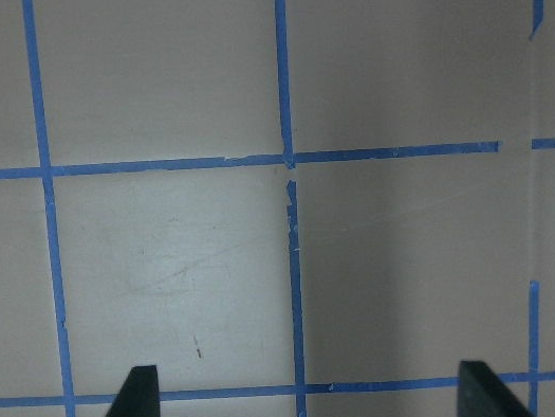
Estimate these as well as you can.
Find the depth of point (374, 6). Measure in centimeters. ~45.6cm
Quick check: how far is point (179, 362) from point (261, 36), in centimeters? ~33.4cm
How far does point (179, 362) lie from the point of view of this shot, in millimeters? ~504mm
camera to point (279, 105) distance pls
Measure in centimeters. ~46.8cm
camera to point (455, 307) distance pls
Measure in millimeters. ~499mm
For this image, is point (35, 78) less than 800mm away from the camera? Yep
